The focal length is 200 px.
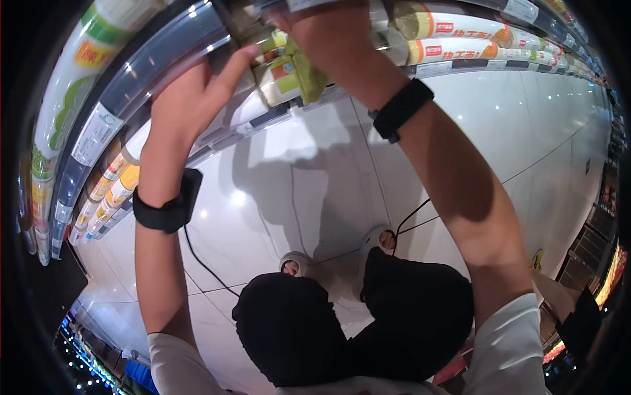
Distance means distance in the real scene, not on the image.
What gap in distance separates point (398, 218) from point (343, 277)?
0.273 meters

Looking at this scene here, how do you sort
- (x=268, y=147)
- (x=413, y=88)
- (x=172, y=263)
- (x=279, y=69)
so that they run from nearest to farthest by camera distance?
(x=413, y=88)
(x=172, y=263)
(x=279, y=69)
(x=268, y=147)

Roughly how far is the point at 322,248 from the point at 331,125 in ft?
1.191

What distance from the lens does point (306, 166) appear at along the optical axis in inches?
20.74

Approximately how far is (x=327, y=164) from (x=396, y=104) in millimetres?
382

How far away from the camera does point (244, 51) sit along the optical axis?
0.139 m

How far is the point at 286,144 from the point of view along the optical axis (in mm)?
502

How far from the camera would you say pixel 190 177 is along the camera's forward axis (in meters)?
0.208

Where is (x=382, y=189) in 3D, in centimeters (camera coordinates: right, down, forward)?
(16.4, -3.3, 56.2)

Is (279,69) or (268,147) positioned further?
(268,147)

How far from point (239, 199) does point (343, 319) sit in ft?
2.123

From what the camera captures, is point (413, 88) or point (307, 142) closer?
point (413, 88)

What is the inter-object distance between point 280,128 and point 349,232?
35.7 centimetres

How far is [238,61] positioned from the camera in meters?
0.140

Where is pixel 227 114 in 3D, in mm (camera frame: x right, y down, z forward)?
(-140, -124, 249)

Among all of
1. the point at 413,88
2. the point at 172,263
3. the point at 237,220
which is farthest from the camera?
the point at 237,220

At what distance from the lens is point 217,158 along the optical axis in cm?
50.0

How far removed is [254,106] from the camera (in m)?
0.256

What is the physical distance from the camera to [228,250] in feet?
2.010

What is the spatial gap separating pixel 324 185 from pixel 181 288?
0.428 metres

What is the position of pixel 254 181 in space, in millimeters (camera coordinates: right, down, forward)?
(-193, -52, 531)

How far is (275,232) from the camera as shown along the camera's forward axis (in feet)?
1.942
